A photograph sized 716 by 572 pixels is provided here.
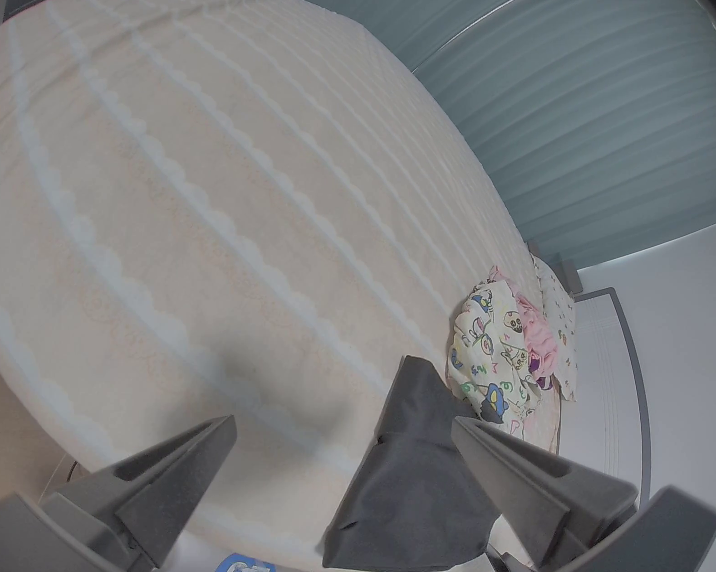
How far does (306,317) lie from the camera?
6.70 inches

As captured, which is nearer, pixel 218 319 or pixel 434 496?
pixel 218 319

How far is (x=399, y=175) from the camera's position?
34.7 centimetres

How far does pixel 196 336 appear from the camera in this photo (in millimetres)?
116

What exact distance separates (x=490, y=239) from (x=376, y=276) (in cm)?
51.8

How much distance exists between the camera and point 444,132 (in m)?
0.715

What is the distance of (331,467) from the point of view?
0.141 metres

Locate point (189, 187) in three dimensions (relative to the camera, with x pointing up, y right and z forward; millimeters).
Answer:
(73, -117, 138)

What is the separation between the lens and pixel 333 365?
6.80 inches

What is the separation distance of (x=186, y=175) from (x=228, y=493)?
0.213m

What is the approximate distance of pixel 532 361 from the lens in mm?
363

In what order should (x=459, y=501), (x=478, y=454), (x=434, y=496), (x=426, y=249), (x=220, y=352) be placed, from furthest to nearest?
(x=426, y=249)
(x=459, y=501)
(x=434, y=496)
(x=220, y=352)
(x=478, y=454)

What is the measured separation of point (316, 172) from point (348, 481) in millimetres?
281

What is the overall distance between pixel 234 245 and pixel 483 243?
55.4 centimetres

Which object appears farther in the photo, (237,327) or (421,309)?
(421,309)

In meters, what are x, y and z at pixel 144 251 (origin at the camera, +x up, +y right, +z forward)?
(0.024, -0.126, 0.108)

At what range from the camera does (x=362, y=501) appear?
0.131 m

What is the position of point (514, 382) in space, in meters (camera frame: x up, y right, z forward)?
(-0.135, 0.231, 0.293)

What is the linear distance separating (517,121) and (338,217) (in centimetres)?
150.6

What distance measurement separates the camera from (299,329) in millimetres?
164

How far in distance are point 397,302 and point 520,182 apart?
61.00 inches

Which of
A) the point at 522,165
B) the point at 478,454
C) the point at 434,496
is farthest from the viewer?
the point at 522,165
